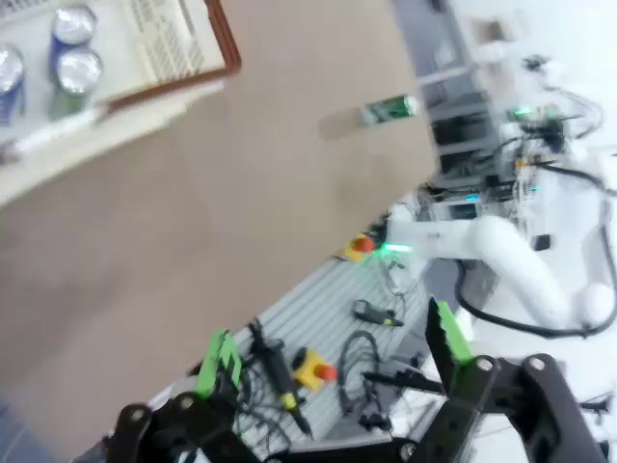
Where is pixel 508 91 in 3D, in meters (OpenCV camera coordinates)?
(1.708, -1.373, 2.536)

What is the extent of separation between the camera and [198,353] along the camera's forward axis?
0.498m

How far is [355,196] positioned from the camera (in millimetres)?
765

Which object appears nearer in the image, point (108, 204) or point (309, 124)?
point (108, 204)

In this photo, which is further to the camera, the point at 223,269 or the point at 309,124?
the point at 309,124

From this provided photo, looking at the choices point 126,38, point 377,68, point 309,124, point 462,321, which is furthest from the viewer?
point 462,321

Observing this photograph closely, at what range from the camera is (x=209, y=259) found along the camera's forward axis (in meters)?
0.516

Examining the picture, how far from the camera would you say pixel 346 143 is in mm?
743

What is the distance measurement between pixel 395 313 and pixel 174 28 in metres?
1.013

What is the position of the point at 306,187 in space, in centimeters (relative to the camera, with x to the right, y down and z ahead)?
(-1.7, -11.3, 65.7)

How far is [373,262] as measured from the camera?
1044 mm

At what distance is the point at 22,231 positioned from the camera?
1.049ft

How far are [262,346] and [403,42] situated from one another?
37.72 inches

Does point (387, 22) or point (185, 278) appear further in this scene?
point (387, 22)

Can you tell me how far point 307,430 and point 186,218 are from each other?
606 mm

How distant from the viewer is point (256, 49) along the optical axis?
56.3 cm

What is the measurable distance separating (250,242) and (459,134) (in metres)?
2.951

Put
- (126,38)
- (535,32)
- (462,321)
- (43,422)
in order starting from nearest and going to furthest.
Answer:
(43,422) → (126,38) → (462,321) → (535,32)

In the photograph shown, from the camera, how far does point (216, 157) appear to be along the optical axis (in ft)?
1.709

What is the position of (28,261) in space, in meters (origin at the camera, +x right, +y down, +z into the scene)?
(-0.352, 0.018, 0.325)

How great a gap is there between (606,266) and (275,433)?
890 millimetres

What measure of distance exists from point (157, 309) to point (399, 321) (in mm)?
861

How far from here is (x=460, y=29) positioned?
3.754 metres
